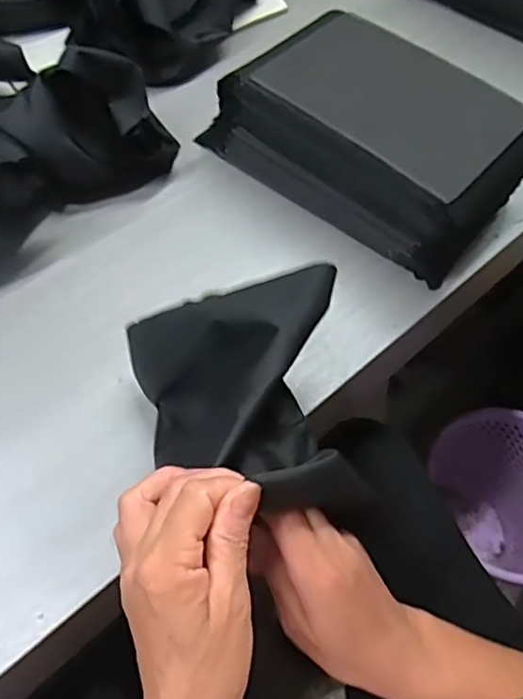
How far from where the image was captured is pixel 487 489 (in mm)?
1146

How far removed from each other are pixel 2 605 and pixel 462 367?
0.860 metres

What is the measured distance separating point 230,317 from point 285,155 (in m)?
0.241

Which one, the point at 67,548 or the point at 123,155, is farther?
the point at 123,155

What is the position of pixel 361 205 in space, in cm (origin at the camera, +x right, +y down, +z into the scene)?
(9.3, -13.4, 55.3)

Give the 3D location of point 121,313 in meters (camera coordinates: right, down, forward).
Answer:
(-0.124, -0.032, 0.528)

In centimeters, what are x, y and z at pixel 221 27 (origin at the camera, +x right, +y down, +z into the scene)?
(-4.6, -37.0, 68.0)

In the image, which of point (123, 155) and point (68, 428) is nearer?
point (68, 428)

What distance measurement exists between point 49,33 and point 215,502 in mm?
608

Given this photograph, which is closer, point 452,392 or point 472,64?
point 472,64

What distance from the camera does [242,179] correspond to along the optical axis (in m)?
0.607

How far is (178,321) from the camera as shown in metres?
0.431

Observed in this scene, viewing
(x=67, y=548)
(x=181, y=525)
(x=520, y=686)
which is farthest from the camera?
(x=67, y=548)

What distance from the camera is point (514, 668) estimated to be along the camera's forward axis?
1.206 feet

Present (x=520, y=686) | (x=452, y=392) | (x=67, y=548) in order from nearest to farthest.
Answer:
(x=520, y=686)
(x=67, y=548)
(x=452, y=392)

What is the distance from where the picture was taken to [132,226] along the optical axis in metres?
0.572

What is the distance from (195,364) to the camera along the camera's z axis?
16.71 inches

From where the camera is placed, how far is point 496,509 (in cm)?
117.0

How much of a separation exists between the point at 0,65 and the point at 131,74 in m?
0.158

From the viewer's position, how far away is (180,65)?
65.6cm

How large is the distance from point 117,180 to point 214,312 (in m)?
0.245

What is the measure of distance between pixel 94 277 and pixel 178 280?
0.248ft

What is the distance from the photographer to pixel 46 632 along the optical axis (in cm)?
40.8
